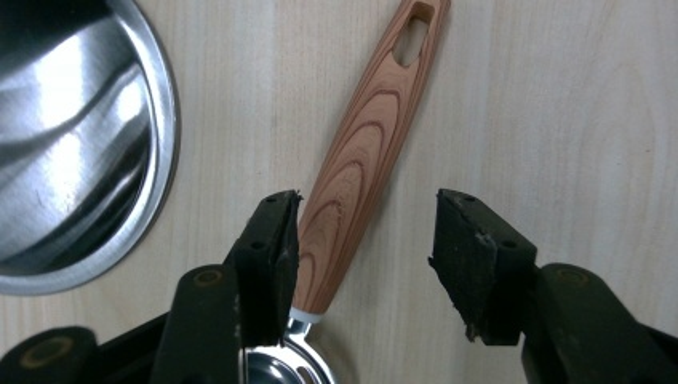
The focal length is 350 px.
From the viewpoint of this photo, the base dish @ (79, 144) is 0.144m away.
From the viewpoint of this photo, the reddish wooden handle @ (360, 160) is 0.126m away.
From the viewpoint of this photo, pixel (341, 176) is 0.127m away.
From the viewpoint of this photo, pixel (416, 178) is 0.139m away.
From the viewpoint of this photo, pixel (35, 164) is 0.145m away.
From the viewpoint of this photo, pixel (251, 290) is 0.071m away.
